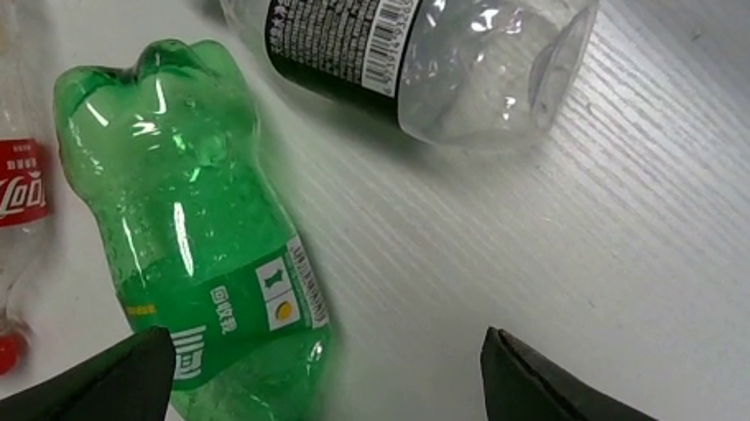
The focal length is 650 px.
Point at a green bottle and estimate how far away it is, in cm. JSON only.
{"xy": [158, 135], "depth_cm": 18.1}
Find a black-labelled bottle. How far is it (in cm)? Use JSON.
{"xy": [407, 7], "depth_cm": 15.9}
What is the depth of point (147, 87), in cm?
18.1
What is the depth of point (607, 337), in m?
0.215
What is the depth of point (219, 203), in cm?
19.0
